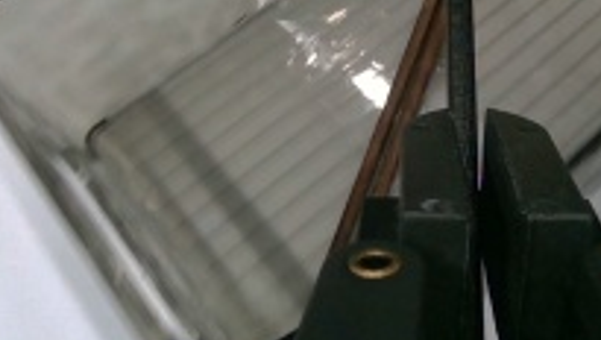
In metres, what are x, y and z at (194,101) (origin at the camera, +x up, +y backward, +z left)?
(0.028, -0.266, 0.041)

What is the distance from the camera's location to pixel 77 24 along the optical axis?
229 millimetres

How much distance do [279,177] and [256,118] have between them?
1.08 inches

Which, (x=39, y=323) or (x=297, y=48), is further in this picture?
(x=297, y=48)

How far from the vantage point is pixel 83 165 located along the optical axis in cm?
23.3

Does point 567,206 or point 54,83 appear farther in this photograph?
point 54,83

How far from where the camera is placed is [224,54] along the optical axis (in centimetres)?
27.1

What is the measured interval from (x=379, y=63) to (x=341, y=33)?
0.073ft

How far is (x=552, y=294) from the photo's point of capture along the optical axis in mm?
72

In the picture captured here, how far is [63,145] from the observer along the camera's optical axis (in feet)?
0.76

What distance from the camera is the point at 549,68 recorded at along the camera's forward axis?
0.785 ft

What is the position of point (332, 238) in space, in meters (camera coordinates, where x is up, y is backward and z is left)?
(-0.024, -0.231, -0.012)

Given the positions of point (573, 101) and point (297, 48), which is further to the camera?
point (297, 48)

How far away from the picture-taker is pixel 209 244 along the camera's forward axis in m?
0.24

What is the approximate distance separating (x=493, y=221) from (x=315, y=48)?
188 millimetres

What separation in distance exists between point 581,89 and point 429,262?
7.46 inches

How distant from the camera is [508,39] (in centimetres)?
24.7
